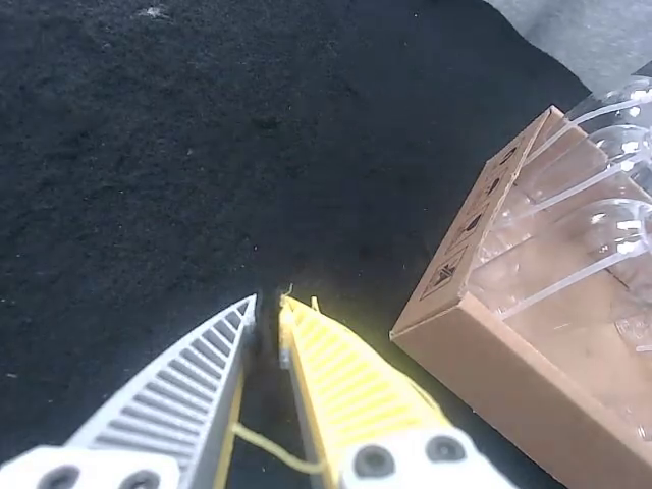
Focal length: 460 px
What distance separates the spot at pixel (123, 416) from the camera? About 0.09 metres.
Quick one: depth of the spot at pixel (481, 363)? About 0.18 metres.
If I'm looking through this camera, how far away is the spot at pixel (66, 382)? About 0.15 metres.
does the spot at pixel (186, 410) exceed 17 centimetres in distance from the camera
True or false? False.
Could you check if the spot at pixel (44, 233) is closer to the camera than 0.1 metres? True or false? False.
